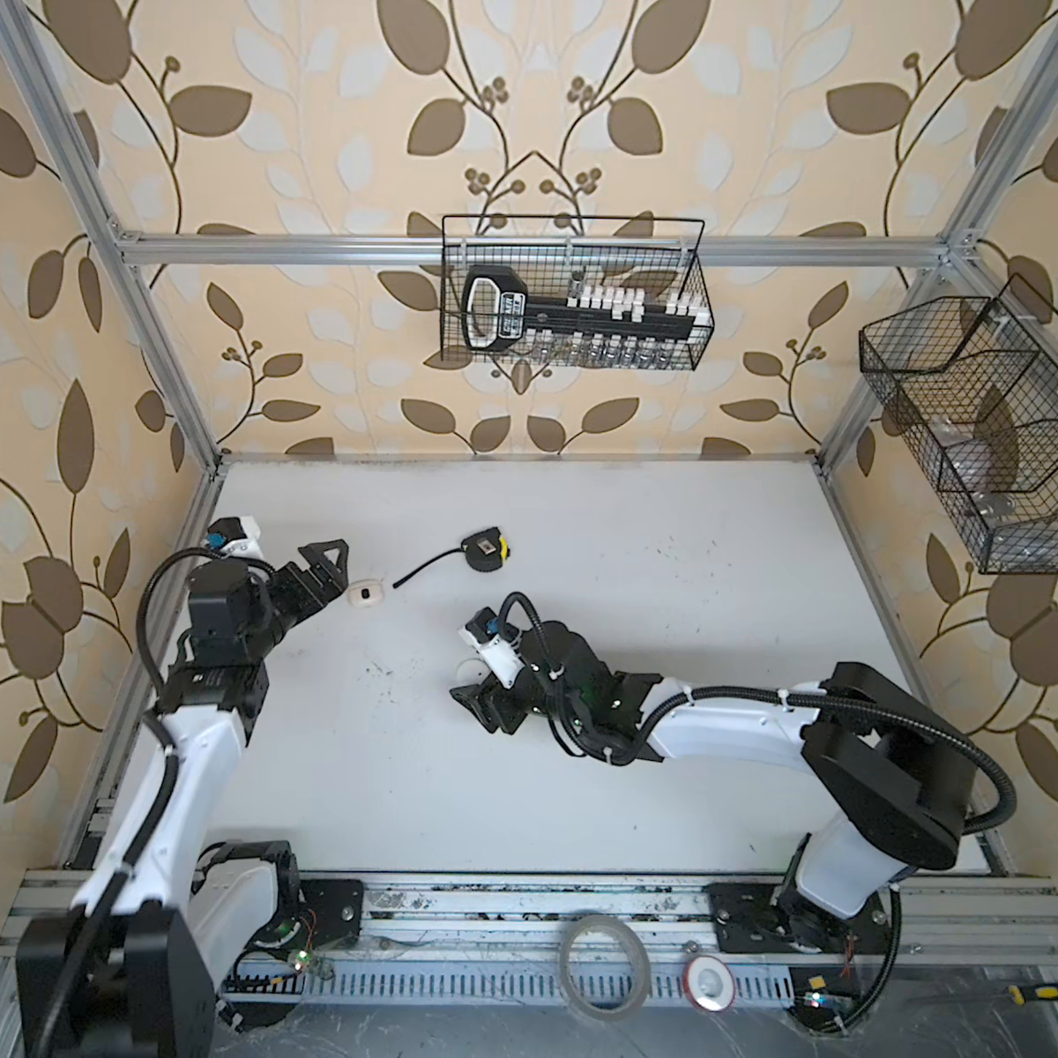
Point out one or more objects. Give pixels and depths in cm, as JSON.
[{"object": "grey tape roll", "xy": [618, 926], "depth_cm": 70.7}, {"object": "small white tape roll", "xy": [705, 978], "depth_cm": 70.7}, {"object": "black yellow tape measure", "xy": [486, 551], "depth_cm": 105.0}]
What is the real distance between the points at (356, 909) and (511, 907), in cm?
18.0
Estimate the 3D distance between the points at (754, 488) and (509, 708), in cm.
69.6
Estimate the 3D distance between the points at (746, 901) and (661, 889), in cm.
9.5
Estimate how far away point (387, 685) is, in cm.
94.0
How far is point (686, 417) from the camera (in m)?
1.188
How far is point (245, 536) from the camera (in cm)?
73.0
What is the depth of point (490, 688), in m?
0.762
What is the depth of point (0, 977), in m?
0.723
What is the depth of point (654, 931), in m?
0.742
